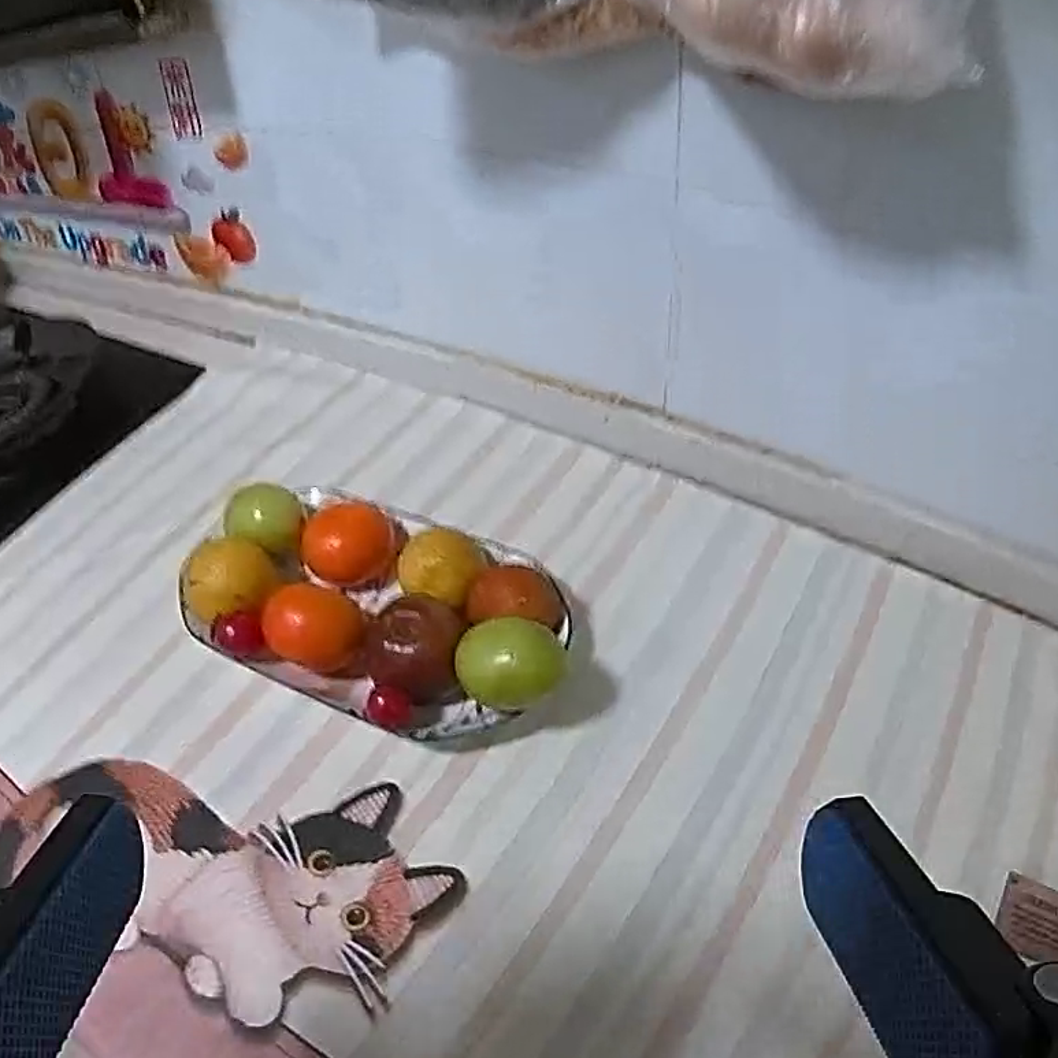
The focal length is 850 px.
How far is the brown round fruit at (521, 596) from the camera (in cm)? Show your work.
Real size ~ 5.8 cm
Opposite edges: (468, 591), (563, 601)
Size in the image = sqrt((563 - 468)**2 + (601 - 591)**2) = 96 px
Distance = focal length * real size / size in the image = 850 * 5.8 / 96 = 51.4 cm
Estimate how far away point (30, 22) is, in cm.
55.9
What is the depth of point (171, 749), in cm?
51.2
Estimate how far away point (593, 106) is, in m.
0.48
